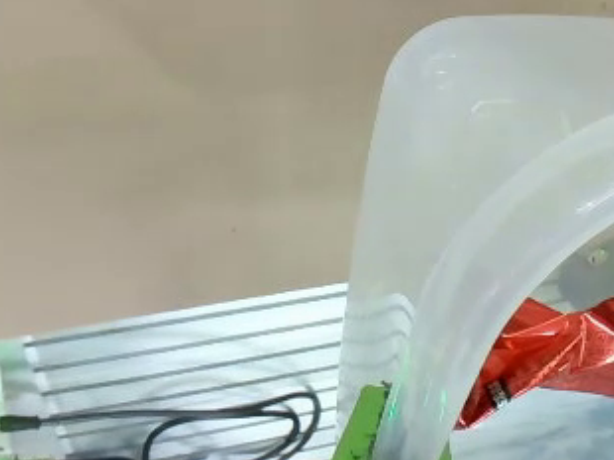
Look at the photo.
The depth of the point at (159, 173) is 32.1 centimeters.
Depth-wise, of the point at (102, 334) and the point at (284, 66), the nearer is the point at (284, 66).
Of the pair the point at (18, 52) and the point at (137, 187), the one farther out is the point at (137, 187).
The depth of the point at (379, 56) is 31.3 centimeters.
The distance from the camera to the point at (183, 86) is 29.9 centimeters.
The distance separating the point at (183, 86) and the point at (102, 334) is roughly 31.9 centimeters.
